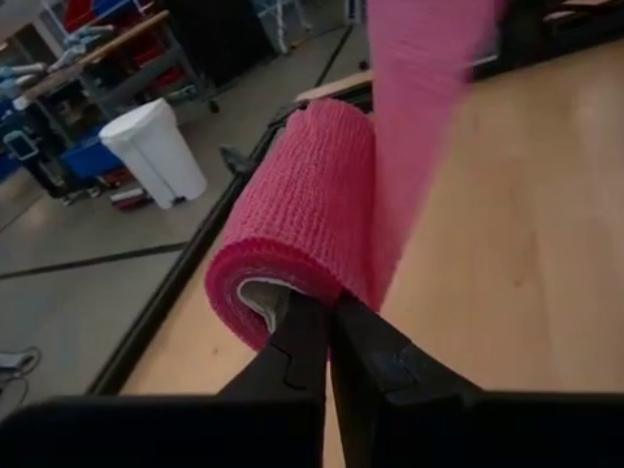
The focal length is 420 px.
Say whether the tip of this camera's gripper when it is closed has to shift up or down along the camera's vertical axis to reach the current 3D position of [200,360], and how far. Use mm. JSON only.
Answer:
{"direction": "down", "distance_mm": 92}

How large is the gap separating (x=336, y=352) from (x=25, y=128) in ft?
13.479

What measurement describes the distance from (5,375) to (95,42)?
2694mm

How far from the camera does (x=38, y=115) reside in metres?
3.324

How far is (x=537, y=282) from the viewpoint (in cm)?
29.0

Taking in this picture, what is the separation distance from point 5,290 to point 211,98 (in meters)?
2.493

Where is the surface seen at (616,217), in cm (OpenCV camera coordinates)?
(21.3, -1.1, 30.5)

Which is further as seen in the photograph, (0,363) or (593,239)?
(0,363)

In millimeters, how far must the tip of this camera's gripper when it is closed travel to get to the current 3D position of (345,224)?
24

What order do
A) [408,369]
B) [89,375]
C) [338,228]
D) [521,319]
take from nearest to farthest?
[408,369]
[338,228]
[521,319]
[89,375]

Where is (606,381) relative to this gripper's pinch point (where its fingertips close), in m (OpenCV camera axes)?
(0.151, 0.058, 0.118)

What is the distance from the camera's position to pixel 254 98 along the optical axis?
392.9 centimetres

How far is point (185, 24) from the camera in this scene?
404.6 centimetres

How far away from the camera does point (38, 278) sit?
2816mm

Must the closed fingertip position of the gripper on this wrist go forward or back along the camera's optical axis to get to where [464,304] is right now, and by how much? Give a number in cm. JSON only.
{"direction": "forward", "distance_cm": 19.1}

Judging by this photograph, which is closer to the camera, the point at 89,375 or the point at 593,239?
the point at 593,239

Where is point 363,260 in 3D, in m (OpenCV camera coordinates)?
(0.014, 0.007, 0.117)

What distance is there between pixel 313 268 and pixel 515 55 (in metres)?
0.545

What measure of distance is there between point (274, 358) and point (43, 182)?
4428mm

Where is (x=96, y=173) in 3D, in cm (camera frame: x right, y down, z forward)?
(-155.0, -43.6, 294.0)

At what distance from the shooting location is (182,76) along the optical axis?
4.186 meters

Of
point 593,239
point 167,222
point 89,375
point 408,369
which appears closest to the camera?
point 408,369

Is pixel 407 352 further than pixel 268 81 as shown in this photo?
No

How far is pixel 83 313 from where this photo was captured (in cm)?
217.9

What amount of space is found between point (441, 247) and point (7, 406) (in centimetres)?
222.8

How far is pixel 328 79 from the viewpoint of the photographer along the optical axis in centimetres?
338.8

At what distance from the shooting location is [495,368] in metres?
0.257
